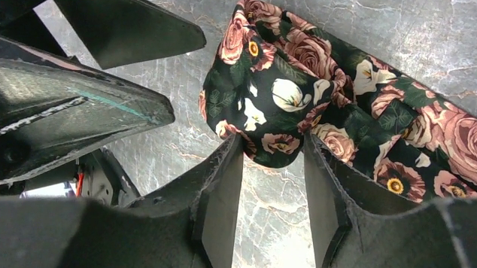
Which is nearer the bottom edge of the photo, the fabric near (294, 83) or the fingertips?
the fingertips
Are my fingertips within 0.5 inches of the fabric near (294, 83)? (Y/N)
N
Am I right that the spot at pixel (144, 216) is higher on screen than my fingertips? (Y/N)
N
